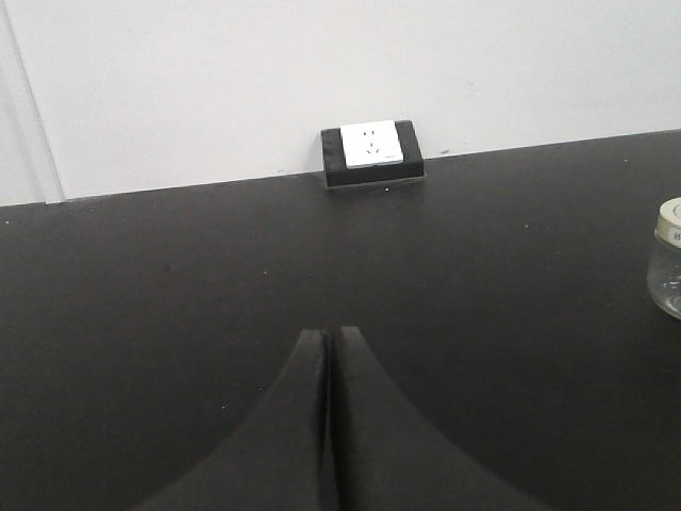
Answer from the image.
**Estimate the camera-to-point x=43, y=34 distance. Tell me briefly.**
Looks like 75.5 centimeters.

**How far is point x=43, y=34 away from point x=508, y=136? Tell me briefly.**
It comes to 72.4 centimeters.

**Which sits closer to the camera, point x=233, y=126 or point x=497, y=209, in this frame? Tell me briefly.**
Should be point x=497, y=209.

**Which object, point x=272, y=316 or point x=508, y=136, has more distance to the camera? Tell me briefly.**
Point x=508, y=136, it's more distant.

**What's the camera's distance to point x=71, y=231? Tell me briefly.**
That's 71.2 centimeters.

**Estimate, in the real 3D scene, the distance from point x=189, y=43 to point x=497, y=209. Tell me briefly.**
About 49.7 centimeters, straight-line.

